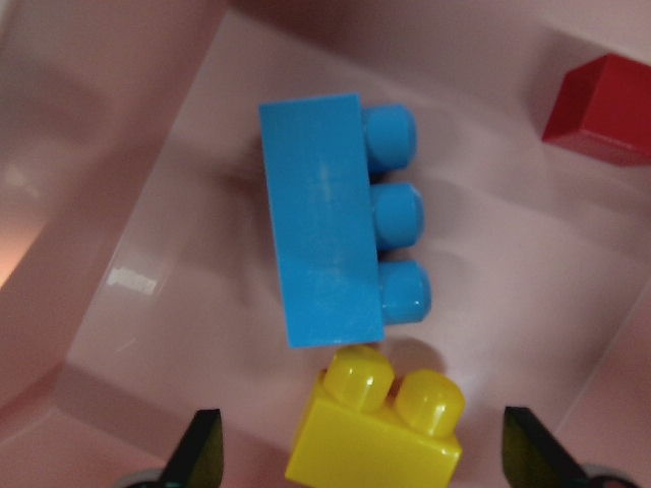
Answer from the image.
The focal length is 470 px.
How far to go forward till I'm level with the blue block? I need it in centimetres. No need to be exact. Reply in plain English. -> Projected onto the approach axis, the distance from the fingertips to the blue block comes to 4 cm.
Is the blue block leftward or rightward of the gripper? Reply in plain English. -> The blue block is positioned to the gripper's left.
Wrist camera view: which way, up or down, to aim the gripper at the blue block? Reply in plain English. -> As shown by the wrist cam, the gripper reaches the blue block in aim by moving up.
